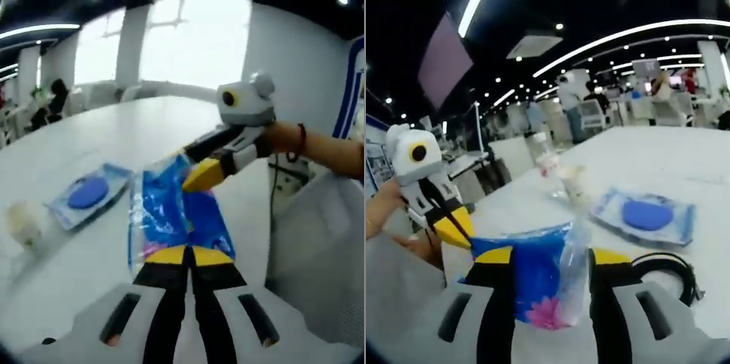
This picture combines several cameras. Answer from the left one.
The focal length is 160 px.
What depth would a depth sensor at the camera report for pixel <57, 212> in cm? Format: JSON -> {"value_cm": 23.4}
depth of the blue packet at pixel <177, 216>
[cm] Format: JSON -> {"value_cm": 15.2}
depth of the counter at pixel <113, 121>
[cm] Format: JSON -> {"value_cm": 75.6}
